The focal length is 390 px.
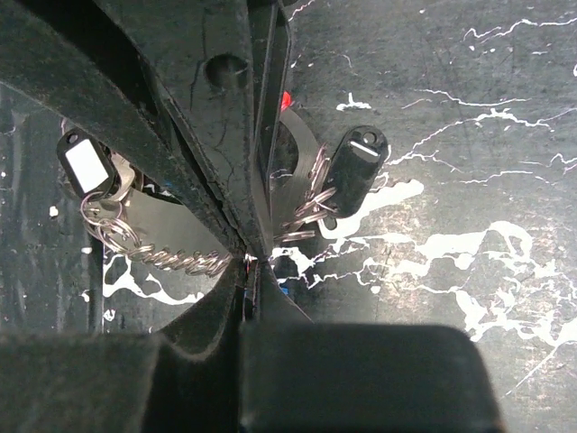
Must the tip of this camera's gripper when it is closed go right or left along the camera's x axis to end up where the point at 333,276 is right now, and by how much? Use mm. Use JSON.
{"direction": "right", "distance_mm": 37}

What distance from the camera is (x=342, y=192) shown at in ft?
0.64

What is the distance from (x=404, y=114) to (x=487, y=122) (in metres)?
0.04

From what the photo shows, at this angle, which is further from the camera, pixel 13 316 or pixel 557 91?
pixel 13 316

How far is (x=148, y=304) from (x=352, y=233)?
114 mm

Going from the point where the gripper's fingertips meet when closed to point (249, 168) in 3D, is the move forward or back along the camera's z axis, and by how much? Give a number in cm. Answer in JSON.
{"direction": "back", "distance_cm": 5.8}

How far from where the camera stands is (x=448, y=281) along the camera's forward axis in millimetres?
189

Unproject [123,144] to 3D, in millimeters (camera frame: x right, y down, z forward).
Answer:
(-33, -14, 76)

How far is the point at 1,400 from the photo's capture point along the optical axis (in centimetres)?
2.9

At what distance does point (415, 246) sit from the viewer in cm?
19.1

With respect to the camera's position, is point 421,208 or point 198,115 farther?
point 421,208

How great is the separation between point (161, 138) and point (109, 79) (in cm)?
1.8

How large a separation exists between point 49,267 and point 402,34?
8.87 inches

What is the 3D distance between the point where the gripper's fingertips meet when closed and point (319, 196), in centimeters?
6.0

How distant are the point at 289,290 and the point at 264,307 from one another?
4.18 inches

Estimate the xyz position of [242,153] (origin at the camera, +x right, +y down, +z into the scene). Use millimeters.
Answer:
(-10, -13, 84)

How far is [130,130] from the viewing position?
0.234 ft

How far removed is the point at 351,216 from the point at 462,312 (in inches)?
2.75

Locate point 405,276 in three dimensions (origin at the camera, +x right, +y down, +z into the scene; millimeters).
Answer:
(56, 29, 192)

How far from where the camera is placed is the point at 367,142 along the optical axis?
7.60 inches

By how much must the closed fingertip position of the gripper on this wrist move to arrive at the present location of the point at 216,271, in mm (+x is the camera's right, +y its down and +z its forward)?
(-19, 7, 35)

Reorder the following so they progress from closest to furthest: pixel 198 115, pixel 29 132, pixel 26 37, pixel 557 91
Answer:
pixel 26 37
pixel 198 115
pixel 557 91
pixel 29 132

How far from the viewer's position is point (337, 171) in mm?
194

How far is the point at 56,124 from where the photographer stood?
8.42 inches

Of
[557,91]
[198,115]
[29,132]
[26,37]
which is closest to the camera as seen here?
[26,37]

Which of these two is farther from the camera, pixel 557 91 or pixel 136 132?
pixel 557 91

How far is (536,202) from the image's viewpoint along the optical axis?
0.18 m
